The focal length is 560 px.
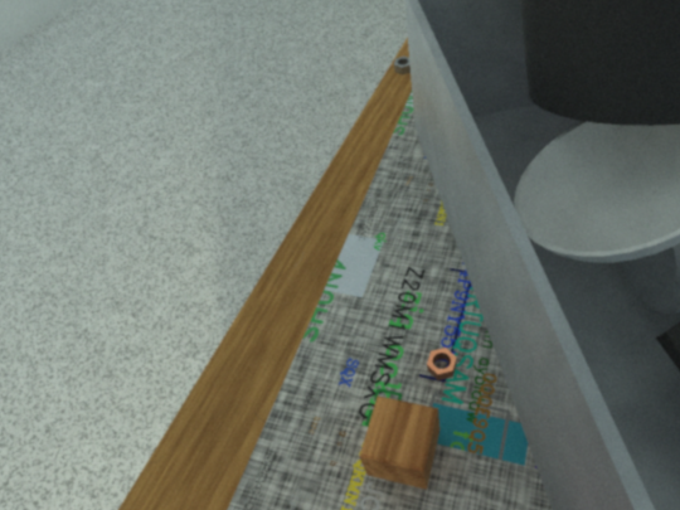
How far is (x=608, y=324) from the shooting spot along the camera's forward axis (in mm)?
333

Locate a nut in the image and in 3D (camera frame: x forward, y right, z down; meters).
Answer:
(441, 355), at (0.340, 0.063, 0.062)

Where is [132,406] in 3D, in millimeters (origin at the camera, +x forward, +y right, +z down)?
(1452, -500, 372)

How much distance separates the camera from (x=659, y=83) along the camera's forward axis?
261mm

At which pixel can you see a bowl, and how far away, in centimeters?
(630, 187), 31.0 centimeters

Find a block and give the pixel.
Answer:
(401,442)

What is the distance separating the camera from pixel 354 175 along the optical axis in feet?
1.50

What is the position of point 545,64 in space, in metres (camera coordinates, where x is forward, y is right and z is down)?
(0.307, 0.117, -0.108)

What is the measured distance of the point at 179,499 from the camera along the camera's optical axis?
322mm

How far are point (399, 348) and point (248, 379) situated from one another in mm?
96

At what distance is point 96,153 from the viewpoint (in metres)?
2.11

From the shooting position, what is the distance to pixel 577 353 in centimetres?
20.4

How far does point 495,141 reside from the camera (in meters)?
0.45

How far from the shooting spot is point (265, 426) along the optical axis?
338mm

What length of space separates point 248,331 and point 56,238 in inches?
66.80
